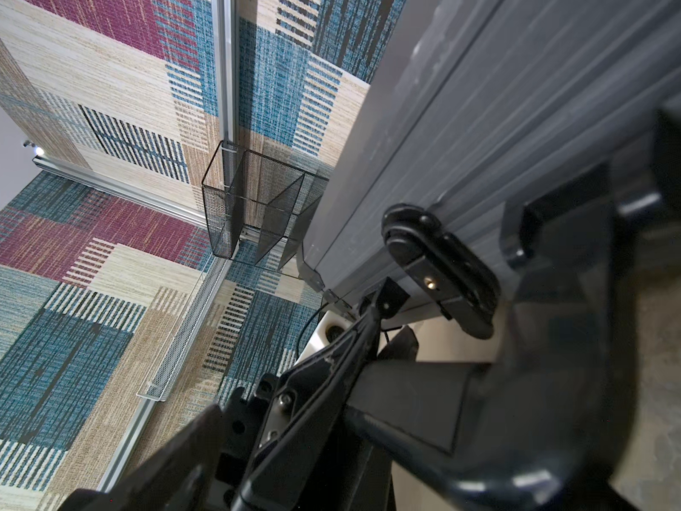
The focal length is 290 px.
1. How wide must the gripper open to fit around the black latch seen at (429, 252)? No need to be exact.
23mm
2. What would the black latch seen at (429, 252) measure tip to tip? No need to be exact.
60mm
